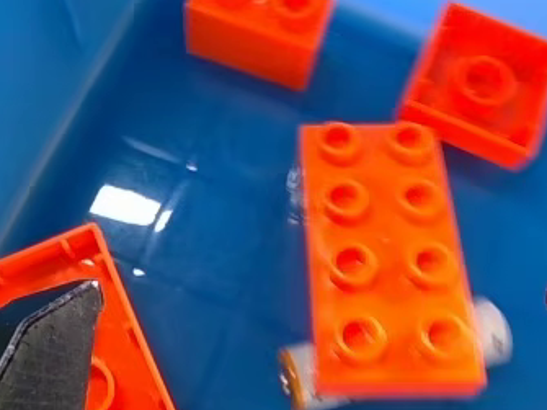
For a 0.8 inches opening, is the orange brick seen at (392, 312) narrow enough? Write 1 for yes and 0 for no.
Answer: 0
